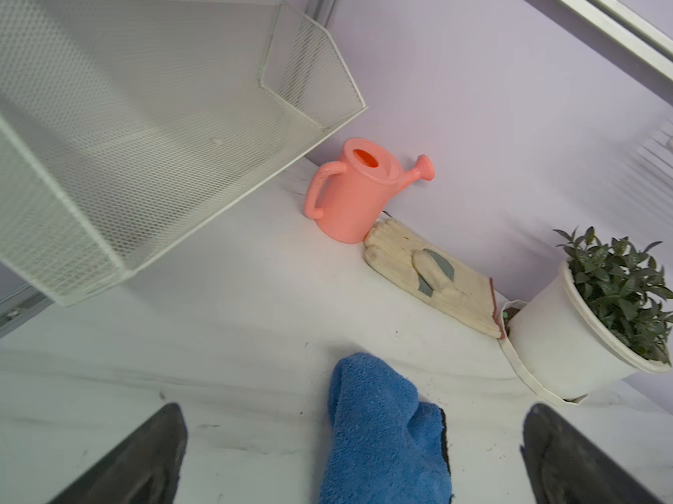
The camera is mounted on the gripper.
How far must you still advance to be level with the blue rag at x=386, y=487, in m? Approx. 0.096m
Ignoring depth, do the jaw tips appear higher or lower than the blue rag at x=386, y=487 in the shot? Higher
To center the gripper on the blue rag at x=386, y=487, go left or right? Right
